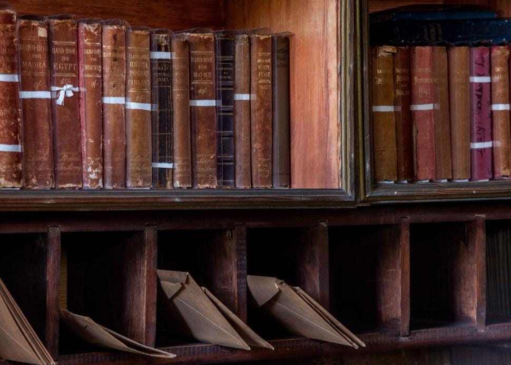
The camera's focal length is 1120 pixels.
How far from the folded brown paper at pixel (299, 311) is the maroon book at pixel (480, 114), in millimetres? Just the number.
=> 355
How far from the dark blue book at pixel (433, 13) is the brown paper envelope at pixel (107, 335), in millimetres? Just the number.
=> 611
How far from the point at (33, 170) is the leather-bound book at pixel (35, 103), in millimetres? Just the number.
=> 72
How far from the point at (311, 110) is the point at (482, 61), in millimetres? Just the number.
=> 229
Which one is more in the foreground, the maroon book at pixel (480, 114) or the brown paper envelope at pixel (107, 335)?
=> brown paper envelope
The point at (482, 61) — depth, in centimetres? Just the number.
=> 140.1
